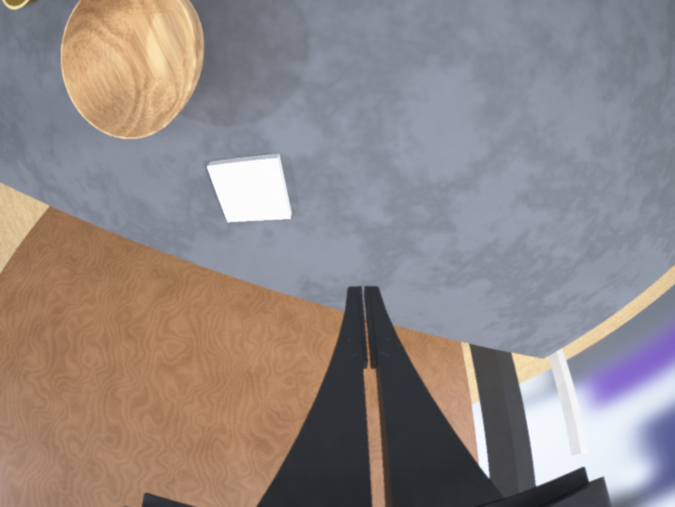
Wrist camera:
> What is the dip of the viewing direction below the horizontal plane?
roughly 43 deg
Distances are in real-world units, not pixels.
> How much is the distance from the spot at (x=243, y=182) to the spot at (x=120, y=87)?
roughly 4.8 inches
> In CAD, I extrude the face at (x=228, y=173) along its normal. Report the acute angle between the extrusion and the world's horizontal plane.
roughly 90 deg
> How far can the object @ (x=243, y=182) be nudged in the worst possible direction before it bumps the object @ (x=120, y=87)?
roughly 2.2 inches
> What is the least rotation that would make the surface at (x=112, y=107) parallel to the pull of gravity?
roughly 28 deg
